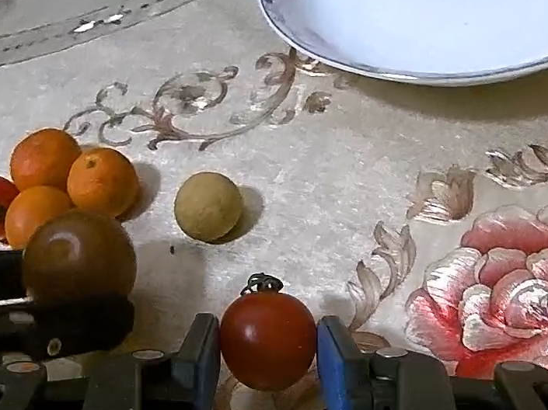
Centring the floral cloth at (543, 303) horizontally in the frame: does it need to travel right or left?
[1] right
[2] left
2
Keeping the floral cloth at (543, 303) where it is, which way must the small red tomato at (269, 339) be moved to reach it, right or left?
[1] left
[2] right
2
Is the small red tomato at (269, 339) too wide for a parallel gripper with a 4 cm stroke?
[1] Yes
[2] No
2
